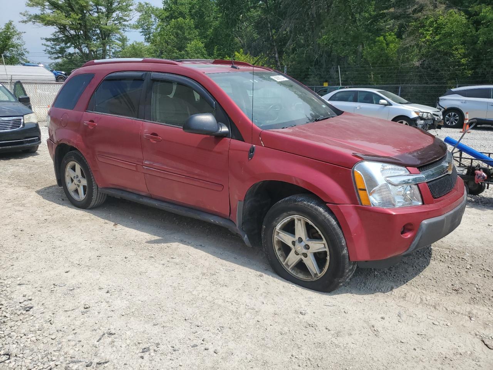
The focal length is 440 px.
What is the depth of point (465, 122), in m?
7.29
